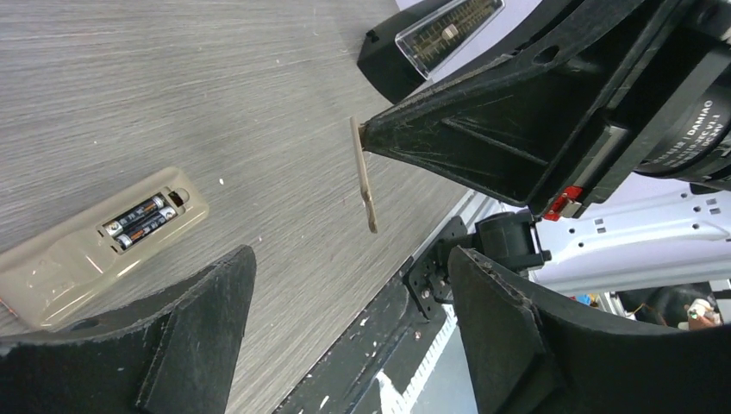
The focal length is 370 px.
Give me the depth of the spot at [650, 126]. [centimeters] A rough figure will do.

Its depth is about 13 centimeters.

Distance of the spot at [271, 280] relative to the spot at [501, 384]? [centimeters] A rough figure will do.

Estimated: 27 centimeters.

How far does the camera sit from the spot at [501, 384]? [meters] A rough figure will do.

Approximately 0.10 meters.

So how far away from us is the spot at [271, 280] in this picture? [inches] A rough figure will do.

It's about 13 inches away.

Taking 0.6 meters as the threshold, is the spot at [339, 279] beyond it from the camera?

no

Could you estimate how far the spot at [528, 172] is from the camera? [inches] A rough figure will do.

It's about 7 inches away.

